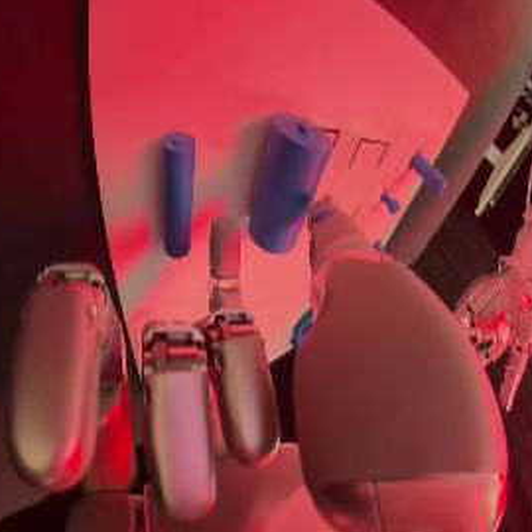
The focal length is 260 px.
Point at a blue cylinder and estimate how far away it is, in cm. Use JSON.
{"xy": [294, 158], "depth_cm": 11.9}
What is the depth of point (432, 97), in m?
0.203
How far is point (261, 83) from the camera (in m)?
0.108
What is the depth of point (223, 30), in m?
0.082
